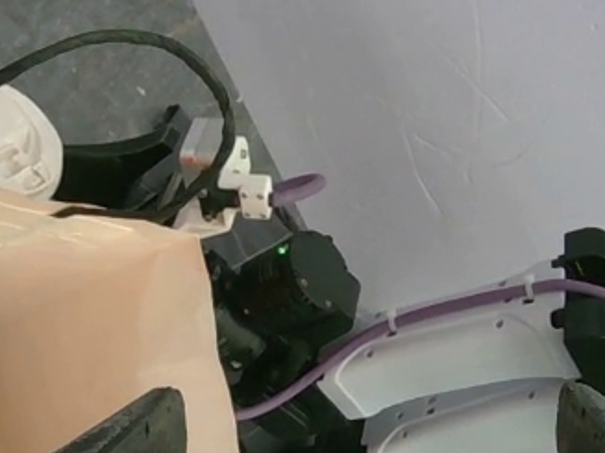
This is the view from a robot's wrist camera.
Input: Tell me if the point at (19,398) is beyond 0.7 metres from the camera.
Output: No
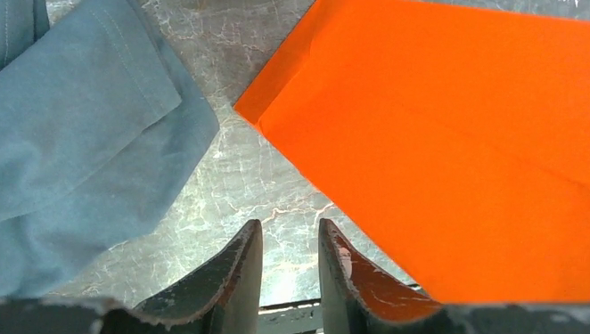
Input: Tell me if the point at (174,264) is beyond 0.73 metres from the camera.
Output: No
